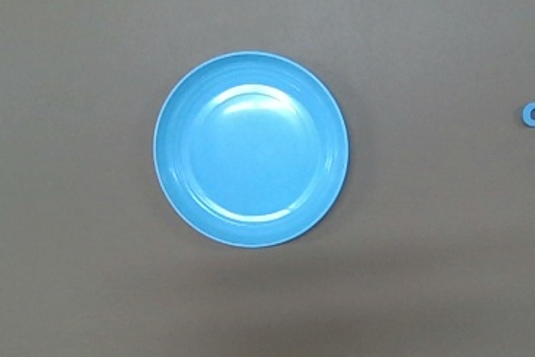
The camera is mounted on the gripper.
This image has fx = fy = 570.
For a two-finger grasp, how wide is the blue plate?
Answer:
20 cm or so.
